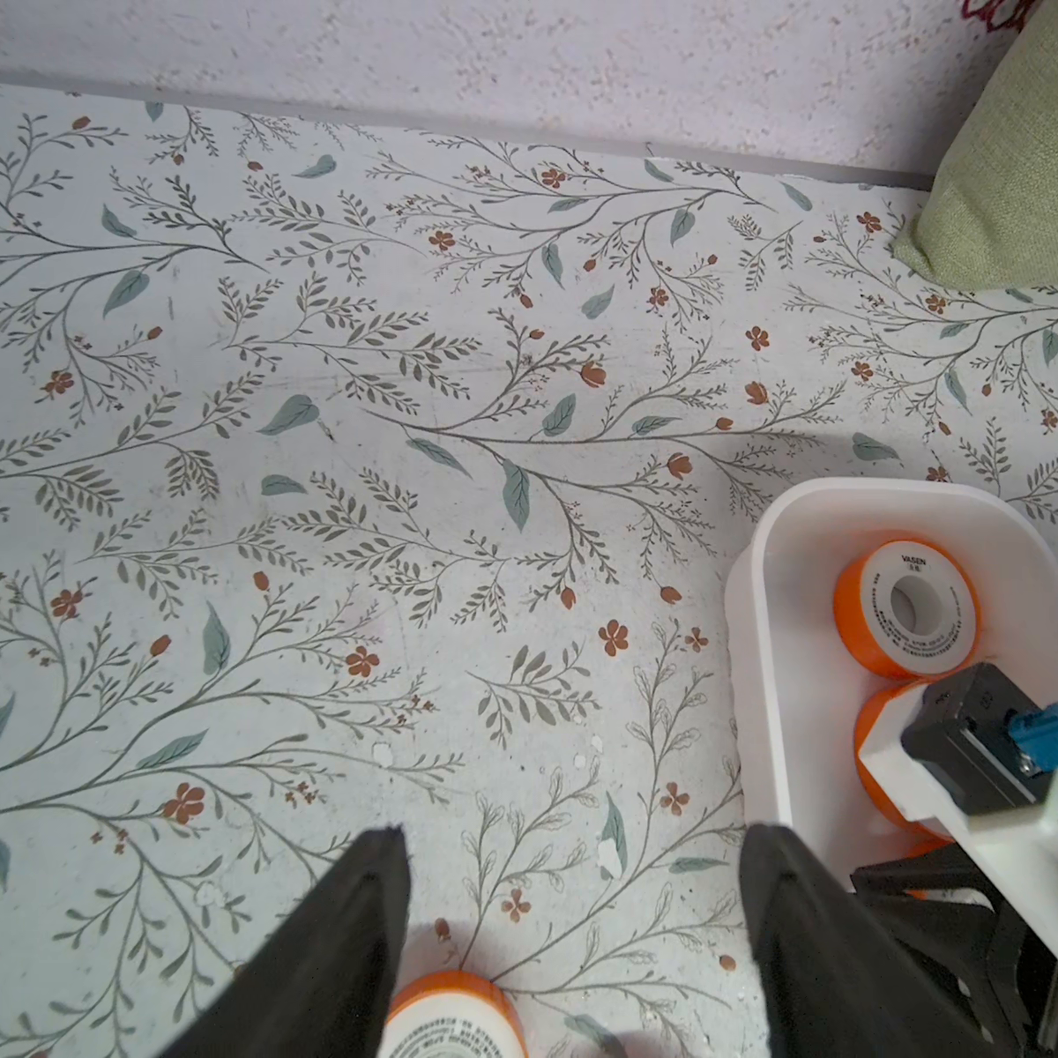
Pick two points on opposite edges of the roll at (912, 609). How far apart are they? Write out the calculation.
True size: about 7.6 cm
Opposite edges: (842, 640), (971, 585)
Apparent size = sqrt((971 - 842)^2 + (640 - 585)^2) = 140 px
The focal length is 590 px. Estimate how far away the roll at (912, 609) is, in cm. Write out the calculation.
Distance from the camera = focal length * true size / apparent size = 590 * 7.6 / 140 = 32.0 cm
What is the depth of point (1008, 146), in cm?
36.1
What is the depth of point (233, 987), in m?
0.063
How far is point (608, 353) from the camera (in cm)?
36.2
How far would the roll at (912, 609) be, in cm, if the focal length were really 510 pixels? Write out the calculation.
Distance from the camera = focal length * true size / apparent size = 510 * 7.6 / 140 = 27.7 cm
